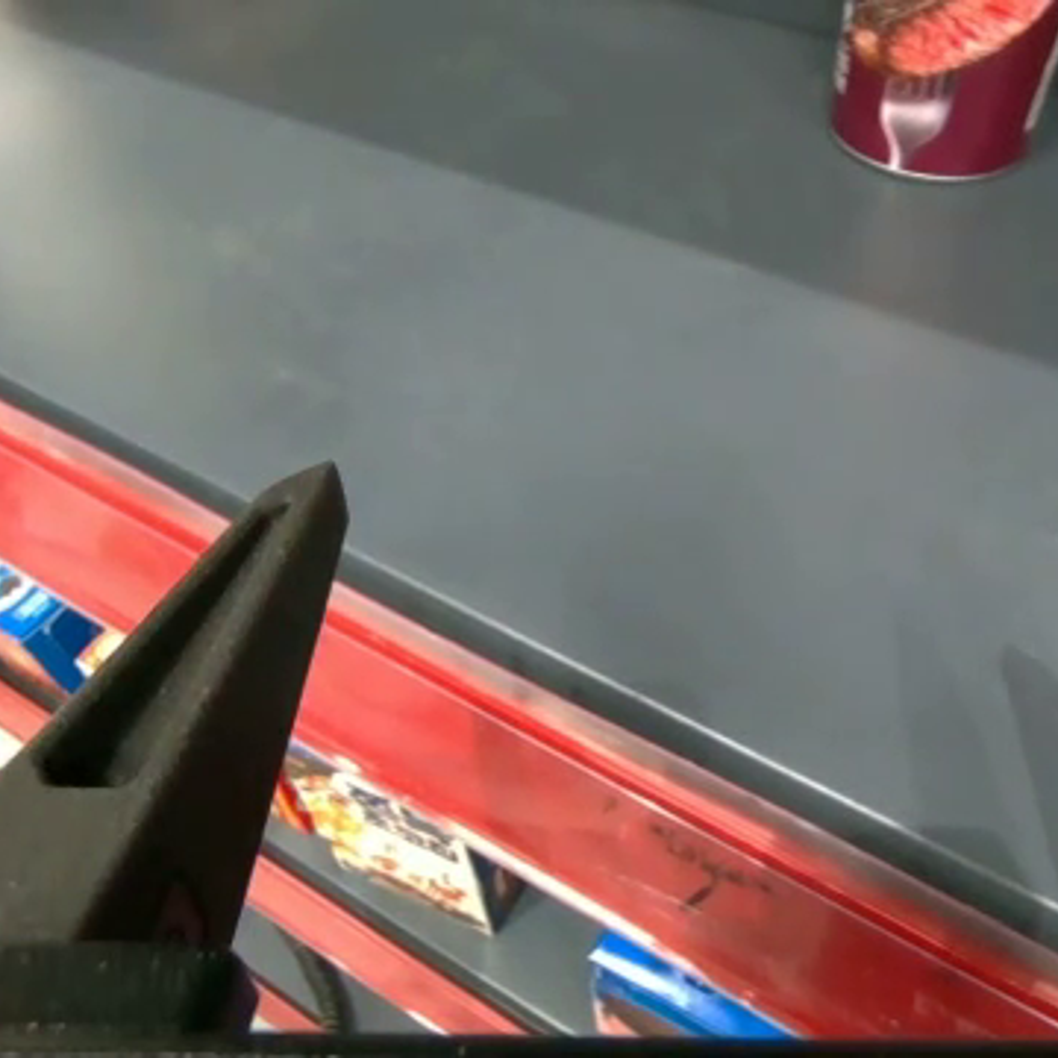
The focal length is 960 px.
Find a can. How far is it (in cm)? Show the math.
Pixel: (944, 60)
Edge pixels: (836, 91), (1047, 91)
Apparent span = 1047 - 836 = 211 px
True span ≈ 7.3 cm
Depth = focal length × true span / apparent span = 960 × 7.3 / 211 = 33.2 cm
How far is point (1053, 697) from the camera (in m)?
0.20
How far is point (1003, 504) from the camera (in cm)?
23.4
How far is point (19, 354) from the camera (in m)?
0.28
